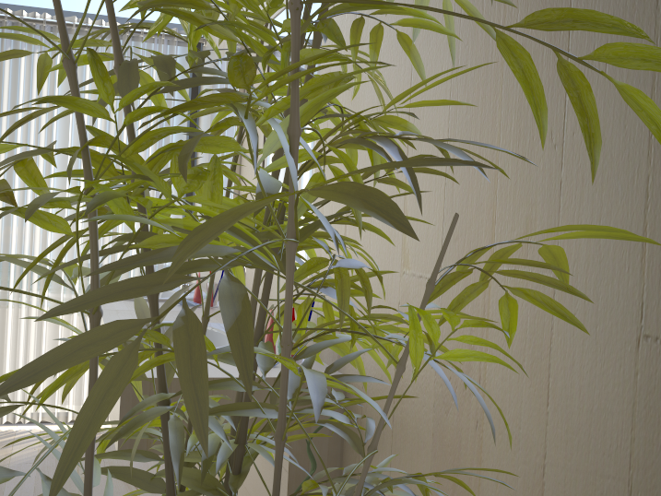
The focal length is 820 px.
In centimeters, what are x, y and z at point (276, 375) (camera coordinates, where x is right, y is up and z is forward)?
(-13, -30, 194)

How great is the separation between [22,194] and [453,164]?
3970 millimetres

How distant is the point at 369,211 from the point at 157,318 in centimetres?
16

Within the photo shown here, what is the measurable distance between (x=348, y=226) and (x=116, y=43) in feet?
4.30

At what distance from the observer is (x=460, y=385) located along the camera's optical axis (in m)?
1.43

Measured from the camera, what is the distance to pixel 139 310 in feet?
3.33

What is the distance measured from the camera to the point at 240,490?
2422mm

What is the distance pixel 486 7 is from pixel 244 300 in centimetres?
105

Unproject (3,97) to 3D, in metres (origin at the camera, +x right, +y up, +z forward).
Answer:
(-1.62, 0.75, 3.97)

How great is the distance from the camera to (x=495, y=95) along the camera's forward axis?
135 cm

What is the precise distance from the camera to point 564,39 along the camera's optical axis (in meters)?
1.16

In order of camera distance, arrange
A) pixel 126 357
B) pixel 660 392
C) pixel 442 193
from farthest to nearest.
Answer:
pixel 442 193
pixel 660 392
pixel 126 357

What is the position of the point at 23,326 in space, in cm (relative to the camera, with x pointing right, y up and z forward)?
(-156, -40, 411)

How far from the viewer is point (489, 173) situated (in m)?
1.35

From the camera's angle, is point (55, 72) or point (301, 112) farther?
point (55, 72)

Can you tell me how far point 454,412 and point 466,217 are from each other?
0.34 meters

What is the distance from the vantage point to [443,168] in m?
1.52

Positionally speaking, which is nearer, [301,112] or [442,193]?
[301,112]

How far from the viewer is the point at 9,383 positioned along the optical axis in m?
0.43

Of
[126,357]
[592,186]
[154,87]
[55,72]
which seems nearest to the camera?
[126,357]

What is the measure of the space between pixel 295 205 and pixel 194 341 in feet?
0.41

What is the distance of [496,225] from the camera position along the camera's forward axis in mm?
1327

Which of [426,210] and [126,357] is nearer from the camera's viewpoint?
[126,357]
